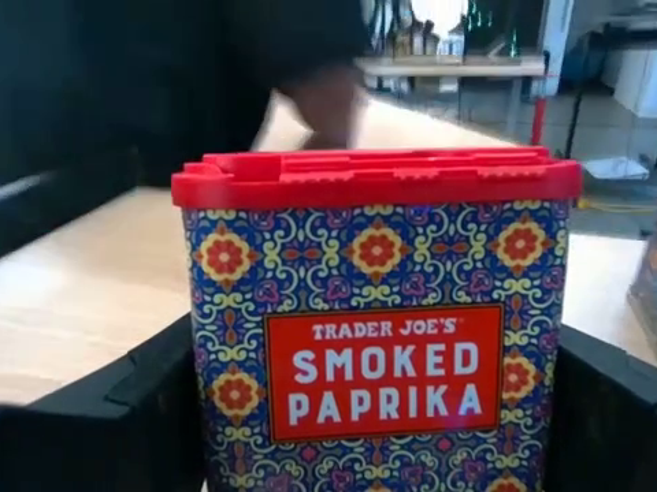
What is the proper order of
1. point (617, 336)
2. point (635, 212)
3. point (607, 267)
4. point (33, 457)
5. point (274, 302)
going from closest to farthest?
1. point (33, 457)
2. point (274, 302)
3. point (617, 336)
4. point (607, 267)
5. point (635, 212)

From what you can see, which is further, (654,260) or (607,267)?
(607,267)

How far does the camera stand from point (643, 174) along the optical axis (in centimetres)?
254.7

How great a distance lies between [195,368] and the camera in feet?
0.231

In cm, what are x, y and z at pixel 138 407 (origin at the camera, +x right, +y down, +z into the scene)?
(-2.6, 2.2, 6.0)

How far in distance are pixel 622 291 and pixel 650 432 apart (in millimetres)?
150

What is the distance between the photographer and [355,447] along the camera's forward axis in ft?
0.218

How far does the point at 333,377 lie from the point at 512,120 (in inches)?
132.97

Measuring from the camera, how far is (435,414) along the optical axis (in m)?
0.066

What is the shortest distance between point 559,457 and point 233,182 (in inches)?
2.76

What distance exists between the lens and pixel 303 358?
0.208ft

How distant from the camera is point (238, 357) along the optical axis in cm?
6.4

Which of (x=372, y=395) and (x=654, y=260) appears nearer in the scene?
(x=372, y=395)

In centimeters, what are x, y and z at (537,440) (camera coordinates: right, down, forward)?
(3.2, 3.0, 6.9)

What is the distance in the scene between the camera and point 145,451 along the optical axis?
2.44 inches

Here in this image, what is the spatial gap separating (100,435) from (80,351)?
0.139m

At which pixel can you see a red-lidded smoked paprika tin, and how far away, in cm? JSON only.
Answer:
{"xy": [378, 315], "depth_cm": 6.2}

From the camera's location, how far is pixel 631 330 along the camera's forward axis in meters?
0.165
